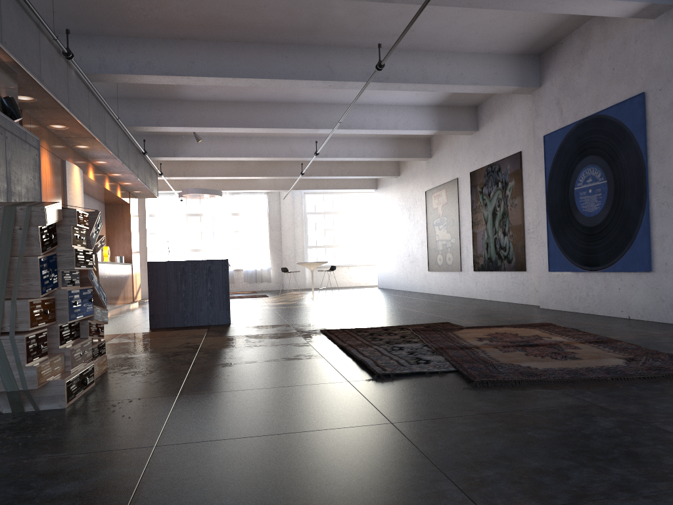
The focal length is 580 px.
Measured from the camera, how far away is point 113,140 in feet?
30.6

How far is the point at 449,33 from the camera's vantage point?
808 cm

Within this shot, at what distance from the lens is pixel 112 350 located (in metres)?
6.08

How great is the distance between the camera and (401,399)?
3349 millimetres

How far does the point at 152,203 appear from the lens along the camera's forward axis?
70.7 feet

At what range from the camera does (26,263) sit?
11.3ft

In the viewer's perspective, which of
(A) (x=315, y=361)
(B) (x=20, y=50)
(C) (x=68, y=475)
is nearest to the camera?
(C) (x=68, y=475)

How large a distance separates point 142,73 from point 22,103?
181 centimetres

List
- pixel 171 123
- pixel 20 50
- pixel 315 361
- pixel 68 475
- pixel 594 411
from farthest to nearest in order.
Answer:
pixel 171 123 → pixel 20 50 → pixel 315 361 → pixel 594 411 → pixel 68 475

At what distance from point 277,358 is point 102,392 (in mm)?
1542

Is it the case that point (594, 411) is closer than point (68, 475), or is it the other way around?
point (68, 475)

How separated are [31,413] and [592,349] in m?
4.02

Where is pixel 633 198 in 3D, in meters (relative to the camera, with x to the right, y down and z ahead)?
(3.31, -0.81, 7.08)

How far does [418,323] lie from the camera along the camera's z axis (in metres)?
7.59

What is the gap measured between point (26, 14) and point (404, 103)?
731 cm

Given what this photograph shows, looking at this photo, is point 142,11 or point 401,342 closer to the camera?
point 401,342

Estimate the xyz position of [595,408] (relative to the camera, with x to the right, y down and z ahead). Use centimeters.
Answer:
(121, 73, 299)

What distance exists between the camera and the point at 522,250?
10.3m

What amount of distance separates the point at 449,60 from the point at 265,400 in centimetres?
688

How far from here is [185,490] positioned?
2.07 metres

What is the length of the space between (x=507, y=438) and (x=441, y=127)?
9983 millimetres

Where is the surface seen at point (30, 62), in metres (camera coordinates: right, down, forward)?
(-3.14, -1.93, 5.52)

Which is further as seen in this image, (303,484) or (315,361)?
(315,361)
